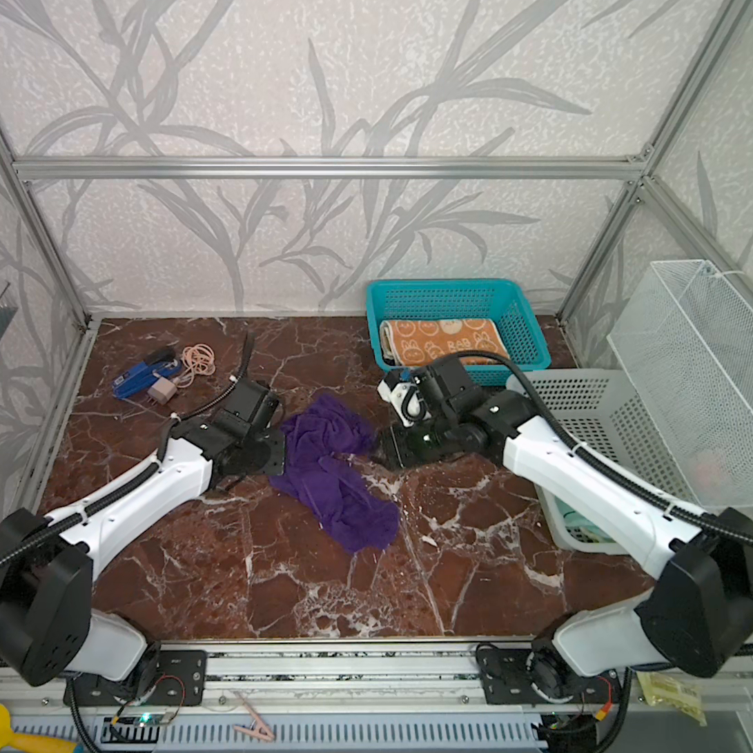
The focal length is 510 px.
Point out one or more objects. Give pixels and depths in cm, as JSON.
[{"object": "beige rubber bands", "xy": [198, 359], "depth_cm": 114.8}]
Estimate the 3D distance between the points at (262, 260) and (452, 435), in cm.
69.5
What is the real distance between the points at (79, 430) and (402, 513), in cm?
66.6
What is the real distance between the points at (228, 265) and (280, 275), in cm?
12.5
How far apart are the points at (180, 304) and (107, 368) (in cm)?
24.3
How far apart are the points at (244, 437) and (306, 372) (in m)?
0.50
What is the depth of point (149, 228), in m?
1.10
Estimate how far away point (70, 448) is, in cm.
101.7
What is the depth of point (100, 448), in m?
1.02
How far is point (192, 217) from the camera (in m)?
1.08
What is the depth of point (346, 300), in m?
1.27
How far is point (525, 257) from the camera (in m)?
1.18
